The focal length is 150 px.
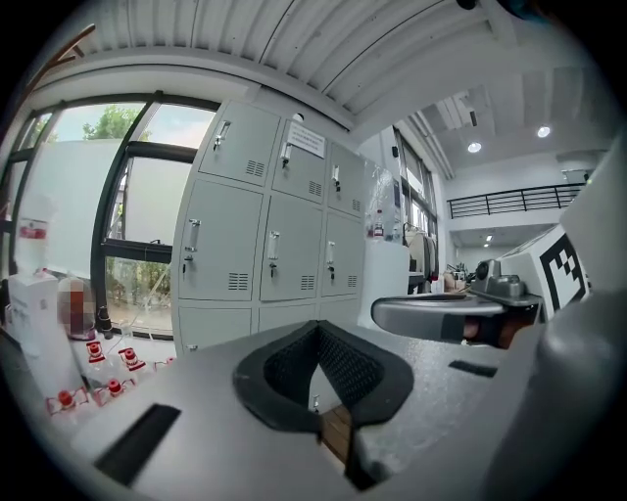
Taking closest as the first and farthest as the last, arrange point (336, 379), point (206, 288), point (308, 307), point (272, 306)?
1. point (336, 379)
2. point (206, 288)
3. point (272, 306)
4. point (308, 307)

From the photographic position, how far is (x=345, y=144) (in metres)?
1.456

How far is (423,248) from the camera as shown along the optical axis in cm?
196.1

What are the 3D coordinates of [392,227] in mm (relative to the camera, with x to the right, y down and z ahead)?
(618, -176, 1096)

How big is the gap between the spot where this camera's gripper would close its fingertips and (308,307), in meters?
0.584

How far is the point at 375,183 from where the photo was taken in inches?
40.70

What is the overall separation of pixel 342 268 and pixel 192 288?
0.666 meters

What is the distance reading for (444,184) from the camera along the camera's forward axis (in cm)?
472.8

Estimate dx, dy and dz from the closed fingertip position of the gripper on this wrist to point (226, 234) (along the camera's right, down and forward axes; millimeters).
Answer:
(-321, -107, 371)

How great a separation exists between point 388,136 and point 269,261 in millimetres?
2972

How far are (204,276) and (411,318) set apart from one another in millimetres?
566

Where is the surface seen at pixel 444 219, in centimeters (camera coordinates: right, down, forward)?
(450.9, -104.3, 414.2)

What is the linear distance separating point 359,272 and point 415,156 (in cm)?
528.9

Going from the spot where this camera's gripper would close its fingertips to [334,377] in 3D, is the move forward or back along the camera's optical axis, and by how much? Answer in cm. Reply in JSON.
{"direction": "back", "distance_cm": 3.0}

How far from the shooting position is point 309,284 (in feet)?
2.153

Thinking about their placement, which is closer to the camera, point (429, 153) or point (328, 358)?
point (328, 358)

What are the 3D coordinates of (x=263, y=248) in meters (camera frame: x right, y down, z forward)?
(-0.199, -0.006, 0.551)

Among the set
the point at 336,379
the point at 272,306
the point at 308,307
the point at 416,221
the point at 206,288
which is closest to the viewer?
the point at 336,379

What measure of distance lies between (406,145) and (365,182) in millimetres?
4274

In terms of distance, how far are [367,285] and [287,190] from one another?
0.697 m

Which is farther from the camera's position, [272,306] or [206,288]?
[272,306]

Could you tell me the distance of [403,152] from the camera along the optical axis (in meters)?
3.062

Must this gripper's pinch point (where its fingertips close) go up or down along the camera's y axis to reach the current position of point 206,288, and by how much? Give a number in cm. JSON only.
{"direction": "down", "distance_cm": 8.0}

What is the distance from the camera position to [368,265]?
0.872 metres

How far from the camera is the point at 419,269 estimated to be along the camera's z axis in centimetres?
197.3

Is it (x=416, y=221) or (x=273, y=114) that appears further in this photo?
(x=416, y=221)

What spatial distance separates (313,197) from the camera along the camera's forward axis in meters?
0.681
